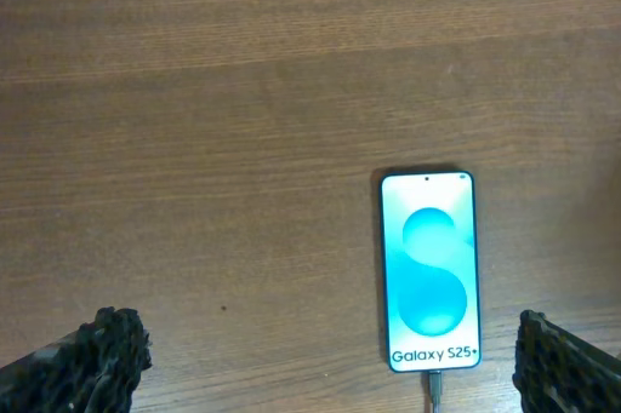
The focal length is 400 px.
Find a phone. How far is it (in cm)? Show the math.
Position in the image: (427, 200)
Edge pixels: (425, 174), (436, 369)
Apparent span = √((436 - 425)² + (369 - 174)²) = 195 px
Real span ≈ 15.6 cm
Depth = focal length · real span / apparent span = 400 · 15.6 / 195 = 32.0 cm
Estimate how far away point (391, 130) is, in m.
0.32
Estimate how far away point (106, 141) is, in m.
0.31
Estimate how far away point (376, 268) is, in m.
0.32
